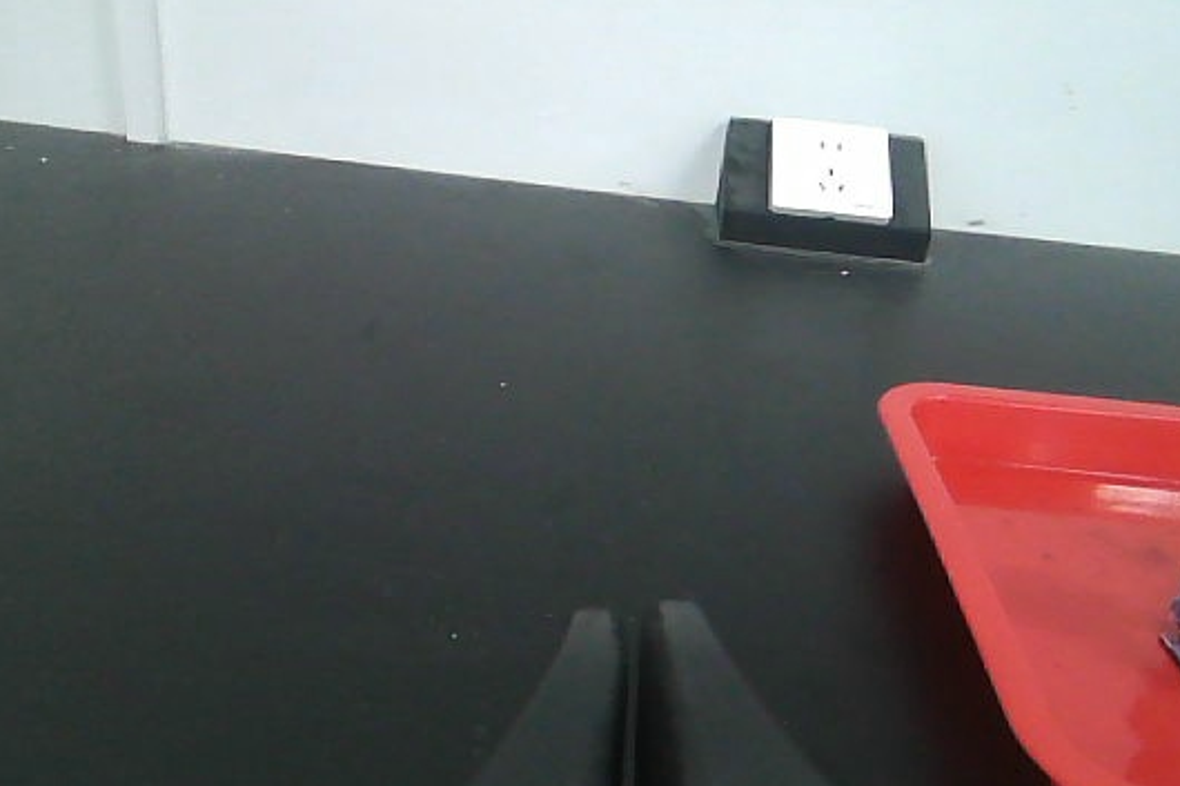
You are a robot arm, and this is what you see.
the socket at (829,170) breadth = 0.086 metres
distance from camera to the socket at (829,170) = 0.780 metres
